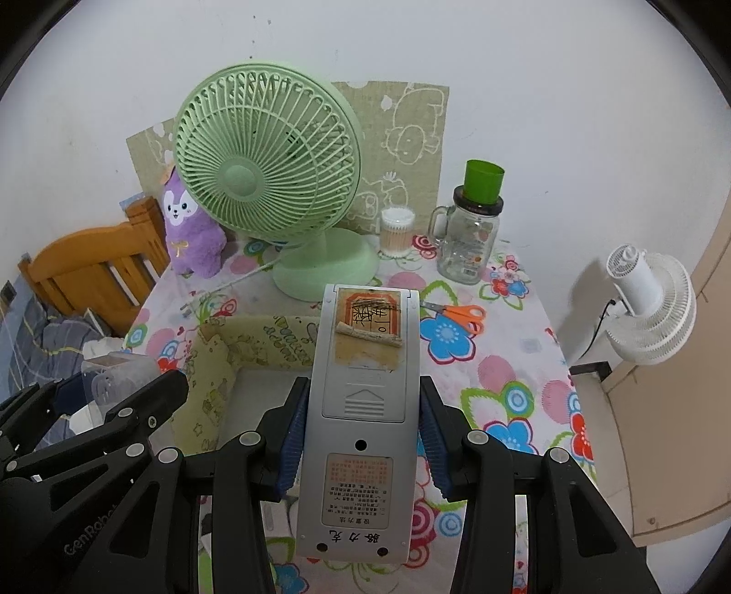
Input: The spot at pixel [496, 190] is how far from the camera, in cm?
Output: 31.5 cm.
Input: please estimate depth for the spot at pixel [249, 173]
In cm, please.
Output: 22.3 cm.
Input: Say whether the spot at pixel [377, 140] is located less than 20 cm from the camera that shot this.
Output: No.
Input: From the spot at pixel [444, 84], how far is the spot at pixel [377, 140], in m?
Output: 0.152 m.
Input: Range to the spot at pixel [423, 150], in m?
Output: 0.410 m.
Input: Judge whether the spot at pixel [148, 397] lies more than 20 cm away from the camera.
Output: No.
